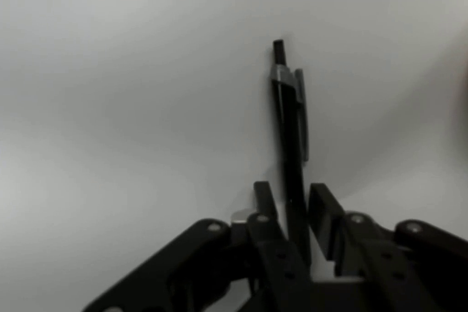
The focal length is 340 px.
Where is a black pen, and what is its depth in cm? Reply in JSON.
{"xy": [287, 80], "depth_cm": 15.3}
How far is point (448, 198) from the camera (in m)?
0.187
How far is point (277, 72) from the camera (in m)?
0.151
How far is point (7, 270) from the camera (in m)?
0.191
